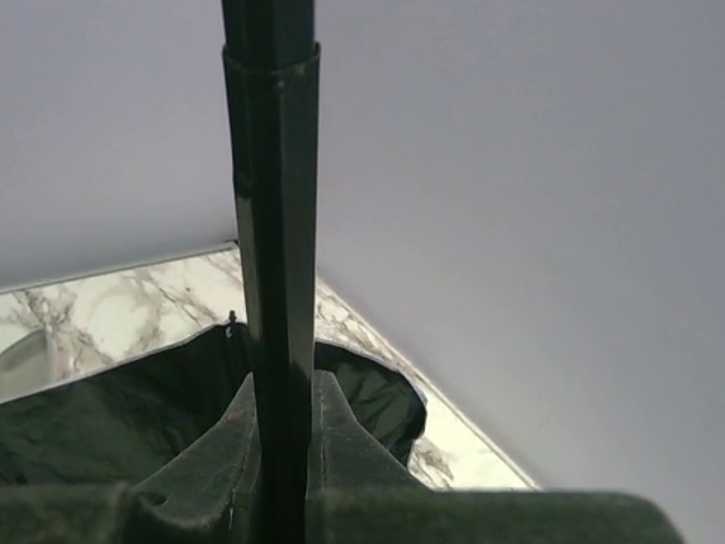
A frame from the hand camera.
| Euclidean the surface at column 347, row 290–the surface at column 724, row 137 | 47.7 cm |
| range to the surface at column 672, row 392 | 52.3 cm |
| direct distance the surface at column 368, row 137–the surface at column 685, row 181 | 36.1 cm |
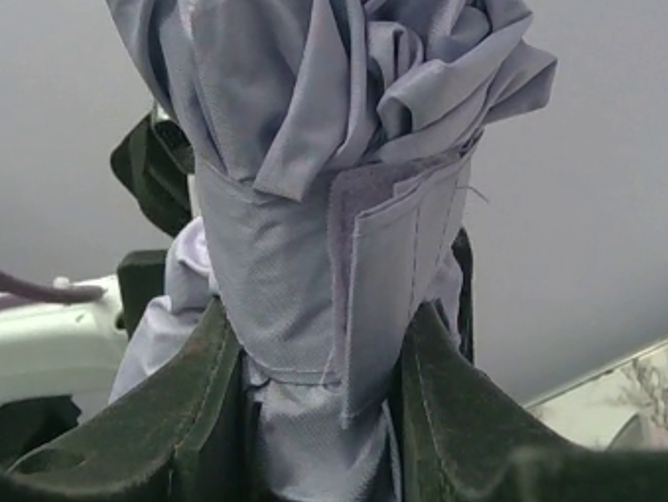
| Euclidean the surface at column 316, row 188–the surface at column 322, row 229 | 0.5 cm |
| range to the surface at column 542, row 313 | 84.7 cm |
| direct distance the surface at column 58, row 182–the surface at column 30, row 113 | 7.1 cm |
